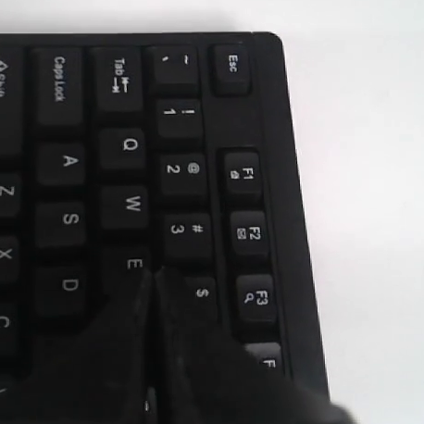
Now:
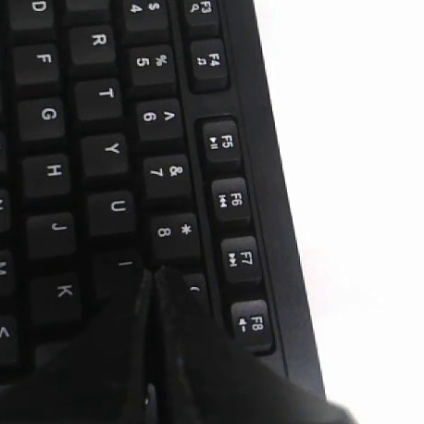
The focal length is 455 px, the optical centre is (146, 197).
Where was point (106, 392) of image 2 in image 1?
on the gripper
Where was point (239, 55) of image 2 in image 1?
[297, 355]
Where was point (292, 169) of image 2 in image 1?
out of view
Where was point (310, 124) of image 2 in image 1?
[366, 410]
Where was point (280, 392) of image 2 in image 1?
on the gripper
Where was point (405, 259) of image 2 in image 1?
out of view
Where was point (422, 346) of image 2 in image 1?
out of view
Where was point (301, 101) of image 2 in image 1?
[356, 380]
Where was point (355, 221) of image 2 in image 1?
out of view
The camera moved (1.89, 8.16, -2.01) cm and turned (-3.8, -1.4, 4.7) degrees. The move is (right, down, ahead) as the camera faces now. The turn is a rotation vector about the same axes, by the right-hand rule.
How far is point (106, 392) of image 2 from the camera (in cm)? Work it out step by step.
Same point in image 1: it moves with the camera, so can't triangulate
Estimated depth ≈ 6.1 cm
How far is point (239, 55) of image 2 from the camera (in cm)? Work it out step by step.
Same point in image 1: (297, 355)
Lens distortion: small
Corrected for the turn = (297, 355) rotated by (3.8, 1.4, -4.7) degrees = (317, 310)
Shift in y = 310 - 55 = 255 px
Pixels from centre = 310 - 197 = 113 px
Depth = (focal length · move down - pixels from centre · move ahead) / shift = (455 · 8.16 - 113 · (-2.01)) / 255 = (3712.8 - (-227.13)) / 255 = 3939.93 / 255 = 15.5 cm
